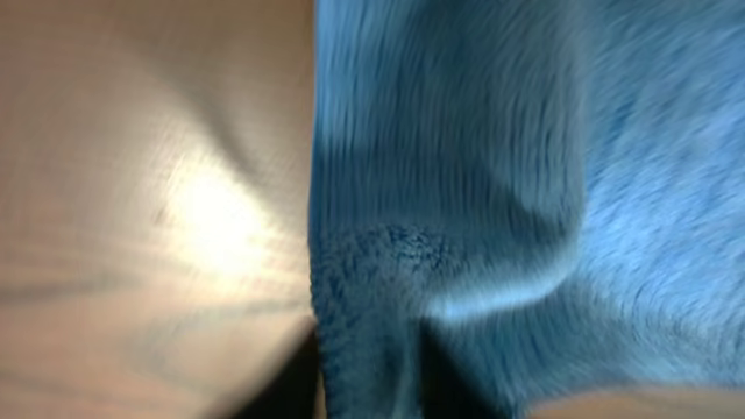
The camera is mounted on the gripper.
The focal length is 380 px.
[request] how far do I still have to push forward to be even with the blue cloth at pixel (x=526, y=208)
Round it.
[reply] 6cm
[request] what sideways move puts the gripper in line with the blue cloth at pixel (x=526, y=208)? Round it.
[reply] 6cm to the right
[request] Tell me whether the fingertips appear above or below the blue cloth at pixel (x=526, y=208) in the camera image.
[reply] below
